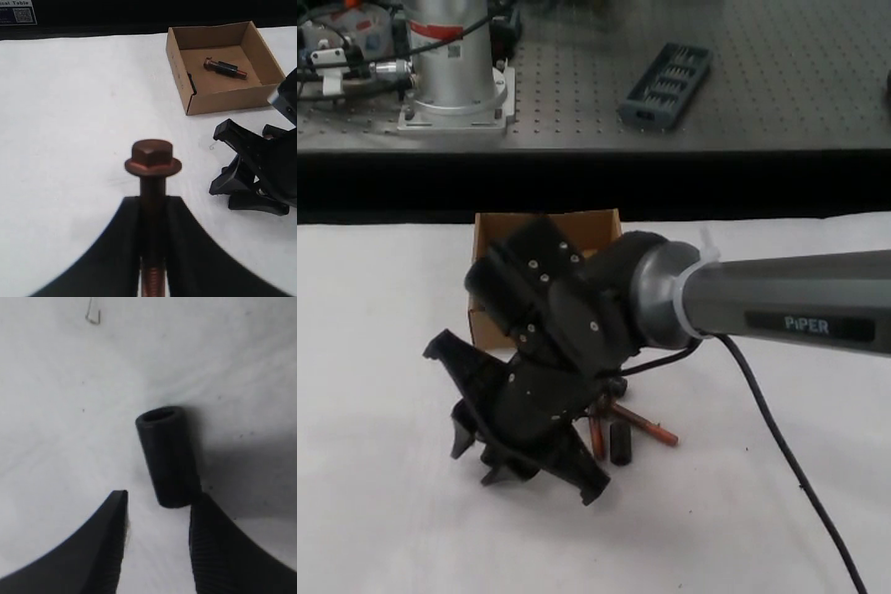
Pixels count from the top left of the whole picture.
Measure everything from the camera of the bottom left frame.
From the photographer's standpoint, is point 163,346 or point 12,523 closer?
point 163,346

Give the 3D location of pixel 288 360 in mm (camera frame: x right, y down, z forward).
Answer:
(40, -24, 86)

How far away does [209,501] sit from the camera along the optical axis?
0.354 feet

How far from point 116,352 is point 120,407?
2.3cm

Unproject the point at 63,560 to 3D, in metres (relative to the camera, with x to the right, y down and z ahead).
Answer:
(-0.019, 0.026, 0.070)

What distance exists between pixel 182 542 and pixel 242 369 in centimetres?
8.6

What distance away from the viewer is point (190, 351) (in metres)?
0.099

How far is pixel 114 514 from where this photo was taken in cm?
9.5

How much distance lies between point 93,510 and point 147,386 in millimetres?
85

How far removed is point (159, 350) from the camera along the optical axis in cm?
10.5

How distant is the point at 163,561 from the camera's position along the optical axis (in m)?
0.157

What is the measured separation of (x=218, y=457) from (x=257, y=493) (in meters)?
0.019

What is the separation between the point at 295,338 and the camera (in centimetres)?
8.2

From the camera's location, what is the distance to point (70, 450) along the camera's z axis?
0.155 metres

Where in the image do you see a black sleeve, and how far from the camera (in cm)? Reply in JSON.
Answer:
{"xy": [166, 455], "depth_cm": 10.6}

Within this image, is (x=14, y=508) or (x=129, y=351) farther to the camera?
(x=14, y=508)

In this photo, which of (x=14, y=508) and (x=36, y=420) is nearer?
(x=36, y=420)

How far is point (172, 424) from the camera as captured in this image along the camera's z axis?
0.337 feet
